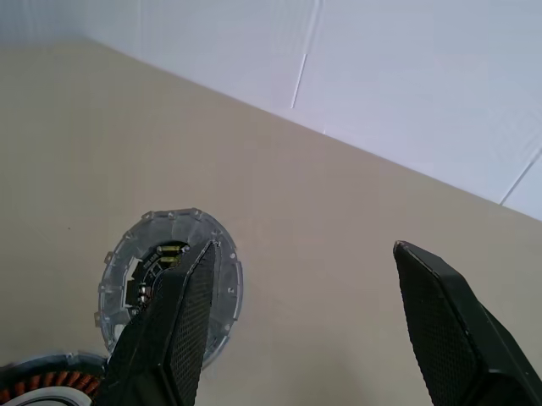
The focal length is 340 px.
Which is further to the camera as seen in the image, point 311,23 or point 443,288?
point 311,23

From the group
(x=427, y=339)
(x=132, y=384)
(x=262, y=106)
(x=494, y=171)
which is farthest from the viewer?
(x=262, y=106)

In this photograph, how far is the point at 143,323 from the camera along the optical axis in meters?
0.068

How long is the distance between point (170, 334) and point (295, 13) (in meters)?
0.542

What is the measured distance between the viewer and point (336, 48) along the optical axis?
50.6 centimetres

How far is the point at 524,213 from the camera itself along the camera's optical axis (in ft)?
1.643

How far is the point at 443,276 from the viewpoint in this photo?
0.078m

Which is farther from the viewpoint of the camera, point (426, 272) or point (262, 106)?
point (262, 106)

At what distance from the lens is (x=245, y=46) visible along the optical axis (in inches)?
22.38

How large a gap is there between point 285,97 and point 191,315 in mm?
547

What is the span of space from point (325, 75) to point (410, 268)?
49.6 cm

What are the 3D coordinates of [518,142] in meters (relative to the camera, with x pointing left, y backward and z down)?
(-0.346, -0.455, -0.082)

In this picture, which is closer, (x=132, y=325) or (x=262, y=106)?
(x=132, y=325)

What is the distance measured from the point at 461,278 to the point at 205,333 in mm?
65

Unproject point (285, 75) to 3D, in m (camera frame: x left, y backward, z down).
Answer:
(-0.032, -0.564, -0.214)

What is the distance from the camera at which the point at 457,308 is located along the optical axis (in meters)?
0.070

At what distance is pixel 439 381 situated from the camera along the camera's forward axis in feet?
0.242

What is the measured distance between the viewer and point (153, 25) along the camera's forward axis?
62.9cm

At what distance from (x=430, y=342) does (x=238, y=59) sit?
0.589 meters

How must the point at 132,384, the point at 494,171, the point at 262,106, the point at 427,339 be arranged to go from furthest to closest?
1. the point at 262,106
2. the point at 494,171
3. the point at 427,339
4. the point at 132,384

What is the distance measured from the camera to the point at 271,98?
593mm

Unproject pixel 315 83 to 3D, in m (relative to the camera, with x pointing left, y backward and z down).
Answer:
(-0.080, -0.546, -0.195)

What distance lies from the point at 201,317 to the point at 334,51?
51.2 centimetres
